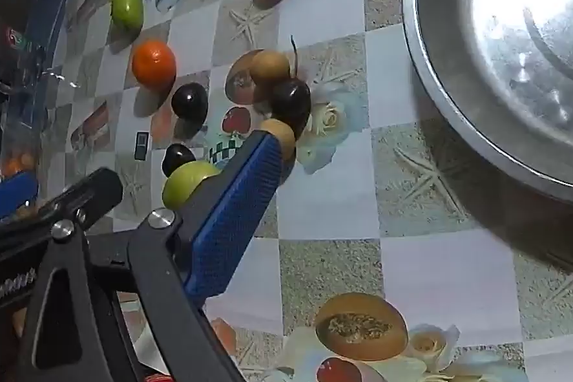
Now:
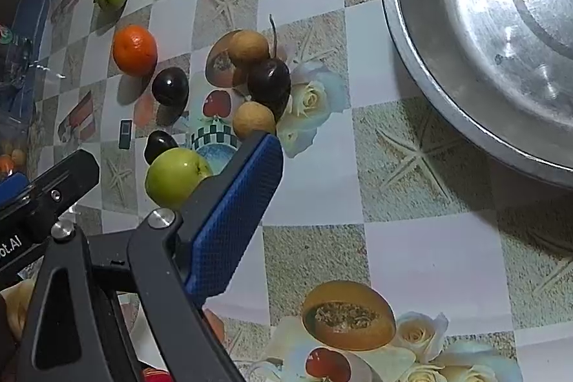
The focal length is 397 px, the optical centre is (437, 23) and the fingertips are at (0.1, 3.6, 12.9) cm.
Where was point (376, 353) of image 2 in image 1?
[388, 363]
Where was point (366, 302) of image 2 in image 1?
[380, 313]
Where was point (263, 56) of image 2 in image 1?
[285, 76]
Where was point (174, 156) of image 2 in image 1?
[192, 169]
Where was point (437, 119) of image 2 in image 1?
[452, 139]
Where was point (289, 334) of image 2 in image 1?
[302, 344]
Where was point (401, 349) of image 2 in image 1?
[413, 359]
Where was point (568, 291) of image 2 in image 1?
out of view
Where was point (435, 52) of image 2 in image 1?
[452, 74]
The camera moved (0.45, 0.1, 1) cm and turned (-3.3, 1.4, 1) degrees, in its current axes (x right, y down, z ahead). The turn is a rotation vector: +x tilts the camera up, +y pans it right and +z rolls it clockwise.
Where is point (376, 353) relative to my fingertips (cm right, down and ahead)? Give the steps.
In image 1: (388, 363)
Lens distortion: too large to triangulate
Depth ~ 14.3 cm
Right of the camera ~ -3.0 cm
Down from the camera ~ 16.2 cm
Offset = (right, down, depth) - fingertips = (-3.0, 16.2, 14.3) - (0.1, 3.6, 12.9) = (-3.1, 12.6, 1.4) cm
Would closing now pinch that exact spot? no
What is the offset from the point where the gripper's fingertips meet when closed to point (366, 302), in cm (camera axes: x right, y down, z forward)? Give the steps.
In image 1: (380, 313)
Lens distortion: too large to triangulate
Depth ~ 16.0 cm
Right of the camera ~ -3.5 cm
Down from the camera ~ 13.9 cm
Offset = (right, down, depth) - fingertips = (-3.5, 13.9, 16.0) - (0.1, 3.6, 12.9) = (-3.6, 10.3, 3.1) cm
Would closing now pinch that exact spot? no
